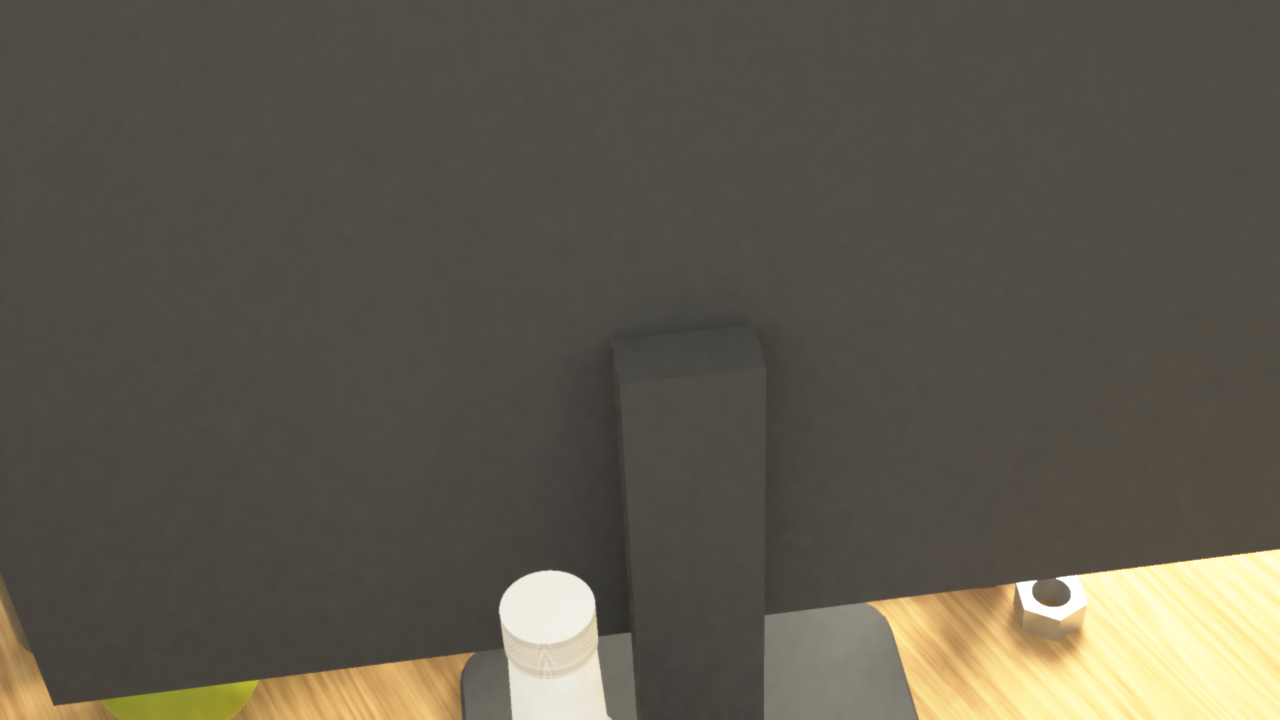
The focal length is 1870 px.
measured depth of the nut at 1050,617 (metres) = 0.940
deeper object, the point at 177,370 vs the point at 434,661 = point at 434,661
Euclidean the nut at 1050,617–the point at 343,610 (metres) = 0.364
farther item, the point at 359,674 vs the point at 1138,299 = point at 359,674
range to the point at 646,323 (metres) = 0.710
